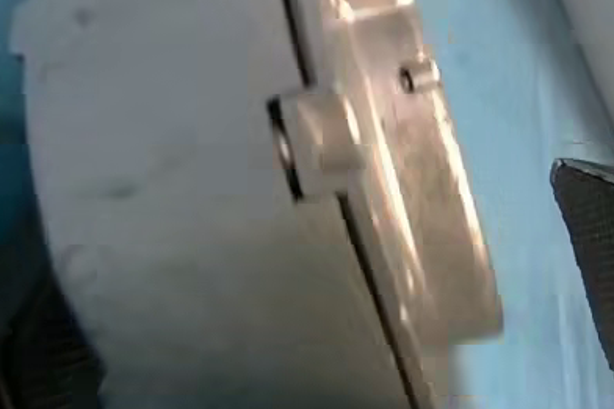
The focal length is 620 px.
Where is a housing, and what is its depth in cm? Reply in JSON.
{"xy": [158, 184], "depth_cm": 6.0}
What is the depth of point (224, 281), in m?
0.060
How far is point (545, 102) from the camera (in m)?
0.327
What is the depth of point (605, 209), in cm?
8.9
